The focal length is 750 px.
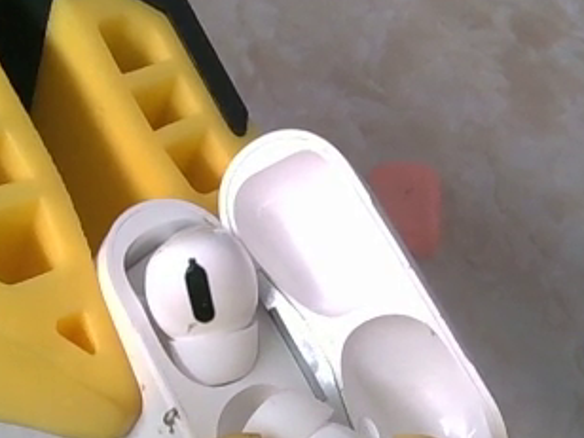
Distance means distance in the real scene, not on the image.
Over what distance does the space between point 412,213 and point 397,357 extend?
13.33 inches

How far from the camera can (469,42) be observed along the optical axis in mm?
529

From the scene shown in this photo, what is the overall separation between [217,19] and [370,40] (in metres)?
0.109

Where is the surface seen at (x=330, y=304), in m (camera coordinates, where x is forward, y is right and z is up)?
(0.107, 0.006, -0.012)

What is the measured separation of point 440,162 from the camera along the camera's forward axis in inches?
18.79

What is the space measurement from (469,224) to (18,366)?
38.5 cm

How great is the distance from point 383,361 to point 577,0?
0.530m

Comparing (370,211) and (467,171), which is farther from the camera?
(467,171)

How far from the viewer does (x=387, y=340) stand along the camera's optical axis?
4.13 inches

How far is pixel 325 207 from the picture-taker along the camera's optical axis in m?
0.109

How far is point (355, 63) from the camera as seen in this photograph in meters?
0.512

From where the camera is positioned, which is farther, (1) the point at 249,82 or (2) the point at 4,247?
(1) the point at 249,82

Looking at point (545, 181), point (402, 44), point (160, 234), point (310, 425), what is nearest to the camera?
point (310, 425)

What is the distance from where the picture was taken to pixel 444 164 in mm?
477

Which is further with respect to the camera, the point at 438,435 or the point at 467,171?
the point at 467,171

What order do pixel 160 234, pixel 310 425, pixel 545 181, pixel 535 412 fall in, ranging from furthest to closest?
pixel 545 181, pixel 535 412, pixel 160 234, pixel 310 425

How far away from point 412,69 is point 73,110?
1.359 ft

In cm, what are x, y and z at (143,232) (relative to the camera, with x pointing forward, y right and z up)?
(10.8, -2.1, -0.2)

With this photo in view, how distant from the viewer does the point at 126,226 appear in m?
0.107

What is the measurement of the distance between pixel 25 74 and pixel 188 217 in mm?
45

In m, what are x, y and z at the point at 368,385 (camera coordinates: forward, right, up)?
(0.105, 0.011, -0.023)

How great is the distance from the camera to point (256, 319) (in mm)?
109

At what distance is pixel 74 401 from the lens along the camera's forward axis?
10.3cm
